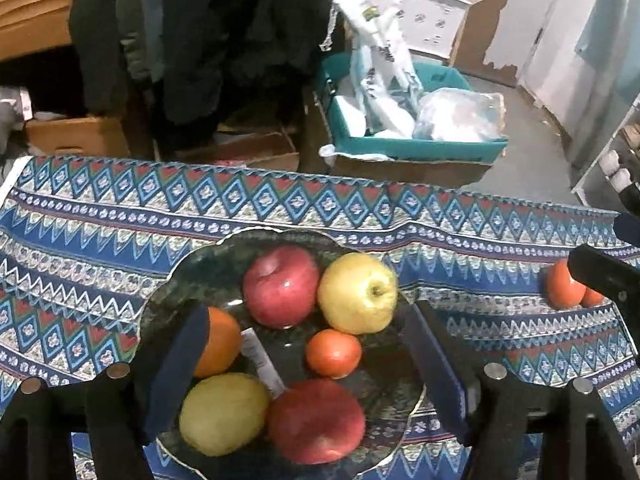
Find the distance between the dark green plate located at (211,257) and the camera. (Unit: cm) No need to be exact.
Looks like 31 centimetres.
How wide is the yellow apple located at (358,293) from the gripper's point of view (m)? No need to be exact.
Maybe 0.06 metres.
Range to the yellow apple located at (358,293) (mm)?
Its depth is about 241 millimetres.
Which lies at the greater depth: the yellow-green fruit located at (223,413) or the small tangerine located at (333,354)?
The small tangerine is more distant.
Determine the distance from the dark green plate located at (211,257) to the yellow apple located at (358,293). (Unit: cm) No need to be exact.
Straight line: 15 centimetres.
